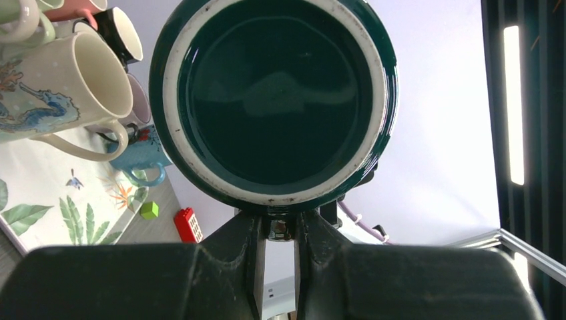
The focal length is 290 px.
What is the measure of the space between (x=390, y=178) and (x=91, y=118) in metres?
0.764

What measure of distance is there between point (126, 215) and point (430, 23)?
830 millimetres

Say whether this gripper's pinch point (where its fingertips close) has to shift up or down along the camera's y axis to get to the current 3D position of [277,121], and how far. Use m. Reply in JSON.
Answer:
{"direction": "up", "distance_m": 0.032}

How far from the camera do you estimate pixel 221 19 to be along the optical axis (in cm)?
9.0

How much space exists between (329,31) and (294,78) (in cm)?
1.8

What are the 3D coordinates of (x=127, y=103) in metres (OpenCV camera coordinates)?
(-0.183, -0.069, 0.339)

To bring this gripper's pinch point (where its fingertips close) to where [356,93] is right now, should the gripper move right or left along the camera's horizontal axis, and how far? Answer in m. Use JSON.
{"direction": "right", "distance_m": 0.027}

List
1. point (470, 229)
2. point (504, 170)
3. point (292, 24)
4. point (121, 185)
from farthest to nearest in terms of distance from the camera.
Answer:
point (504, 170)
point (470, 229)
point (121, 185)
point (292, 24)

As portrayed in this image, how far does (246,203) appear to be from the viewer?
104 millimetres

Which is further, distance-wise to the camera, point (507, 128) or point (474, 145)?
point (507, 128)

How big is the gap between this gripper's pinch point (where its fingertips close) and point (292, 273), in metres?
0.840

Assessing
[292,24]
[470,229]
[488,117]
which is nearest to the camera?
[292,24]

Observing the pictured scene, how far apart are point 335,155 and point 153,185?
483 mm

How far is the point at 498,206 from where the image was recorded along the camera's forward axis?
90.9 centimetres

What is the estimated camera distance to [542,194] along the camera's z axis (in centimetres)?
203.0

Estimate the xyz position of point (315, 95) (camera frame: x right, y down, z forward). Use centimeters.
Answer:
(1.1, -2.2, 9.7)

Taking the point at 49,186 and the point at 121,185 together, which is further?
the point at 121,185

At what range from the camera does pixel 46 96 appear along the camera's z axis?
10.60 inches

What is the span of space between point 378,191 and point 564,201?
191.0 centimetres

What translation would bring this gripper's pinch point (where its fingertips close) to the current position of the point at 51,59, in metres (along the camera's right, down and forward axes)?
(-0.211, -0.112, 0.114)

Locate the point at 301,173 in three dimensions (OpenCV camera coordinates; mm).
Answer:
(7, 4, 103)

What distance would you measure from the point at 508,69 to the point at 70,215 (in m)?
2.641

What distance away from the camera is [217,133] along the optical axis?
0.102 metres

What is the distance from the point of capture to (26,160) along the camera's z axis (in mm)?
341

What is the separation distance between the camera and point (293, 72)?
0.095m

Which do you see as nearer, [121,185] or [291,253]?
[121,185]

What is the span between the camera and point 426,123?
0.811 m
